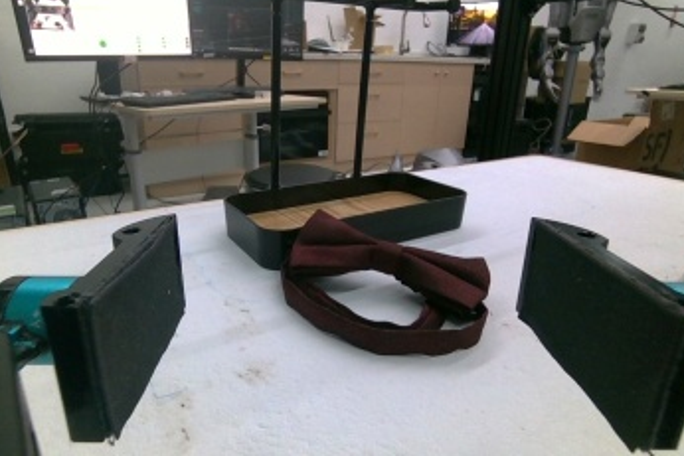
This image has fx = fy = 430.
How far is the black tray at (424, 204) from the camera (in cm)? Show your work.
Physical span: about 19.9 cm
Edge pixels: (228, 236), (463, 202)
Span in the image = sqrt((463 - 228)^2 + (236 - 202)^2) = 237 px
Distance = focal length * physical span / span in the image = 430 * 19.9 / 237 = 36.1 cm
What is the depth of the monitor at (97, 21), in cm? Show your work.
Physical span: about 57.8 cm
Edge pixels: (18, 21), (188, 21)
Span in the image = 188 - 18 = 170 px
Distance = focal length * physical span / span in the image = 430 * 57.8 / 170 = 146.2 cm
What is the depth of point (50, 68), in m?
2.599
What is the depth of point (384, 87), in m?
2.881
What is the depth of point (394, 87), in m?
2.910
